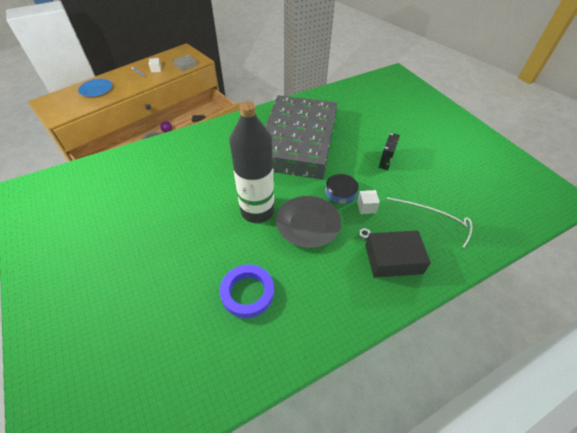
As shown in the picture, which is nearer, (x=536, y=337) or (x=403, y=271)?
(x=403, y=271)

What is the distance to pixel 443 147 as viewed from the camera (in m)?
1.059

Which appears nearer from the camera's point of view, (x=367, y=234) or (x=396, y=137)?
(x=367, y=234)

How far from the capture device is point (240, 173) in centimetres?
74.5

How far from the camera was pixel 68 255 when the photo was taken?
31.82 inches

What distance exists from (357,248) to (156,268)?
47.0cm

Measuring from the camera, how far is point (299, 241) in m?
0.825

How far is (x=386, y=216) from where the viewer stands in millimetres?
889

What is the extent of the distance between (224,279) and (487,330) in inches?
51.18

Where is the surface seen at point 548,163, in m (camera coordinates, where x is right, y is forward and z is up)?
(1.619, 2.154, 0.328)

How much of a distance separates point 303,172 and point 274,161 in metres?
0.085

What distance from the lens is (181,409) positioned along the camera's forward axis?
61.4 centimetres

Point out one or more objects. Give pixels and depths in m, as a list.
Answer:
- plate (308, 221): 0.872 m
- can (342, 188): 0.900 m
- box (397, 253): 0.759 m

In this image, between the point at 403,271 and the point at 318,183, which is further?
the point at 318,183

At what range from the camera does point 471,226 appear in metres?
0.867

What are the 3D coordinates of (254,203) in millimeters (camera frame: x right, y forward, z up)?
(-79, 811, 31)

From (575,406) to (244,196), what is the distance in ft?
2.107

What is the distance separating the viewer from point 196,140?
1069 mm
